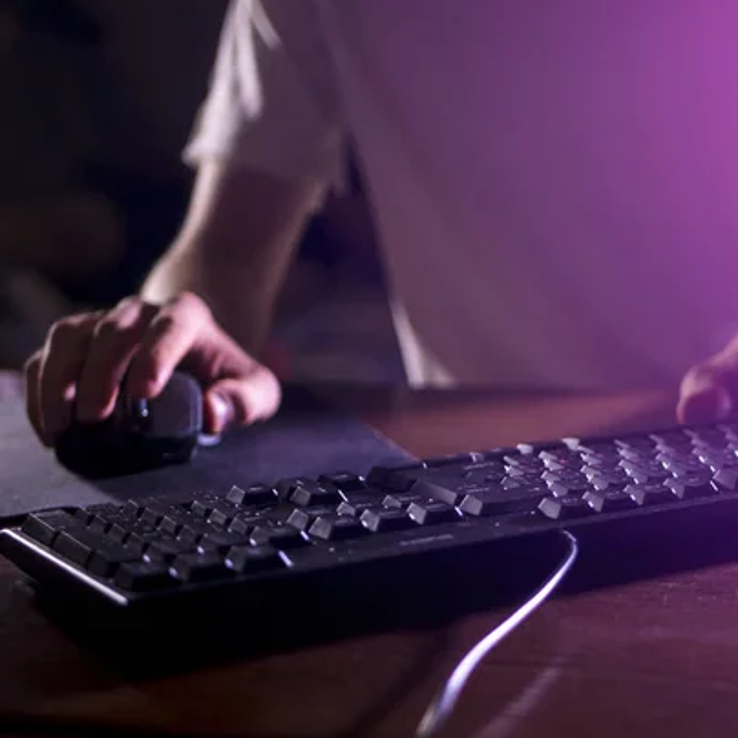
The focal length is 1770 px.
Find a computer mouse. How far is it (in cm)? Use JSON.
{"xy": [137, 433], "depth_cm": 81.6}
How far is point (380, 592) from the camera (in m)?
0.63
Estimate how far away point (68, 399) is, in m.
0.83
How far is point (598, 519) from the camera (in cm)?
66.9
